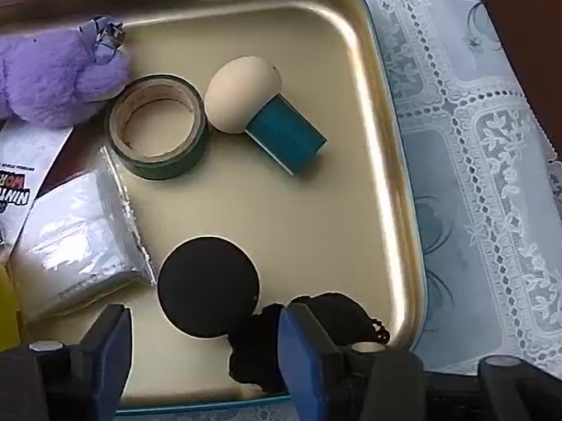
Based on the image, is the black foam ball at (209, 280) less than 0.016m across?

no

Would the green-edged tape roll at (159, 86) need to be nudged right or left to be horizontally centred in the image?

right

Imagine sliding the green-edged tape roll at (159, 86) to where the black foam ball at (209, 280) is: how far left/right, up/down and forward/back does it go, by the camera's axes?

right 0.024m, down 0.082m and back 0.066m

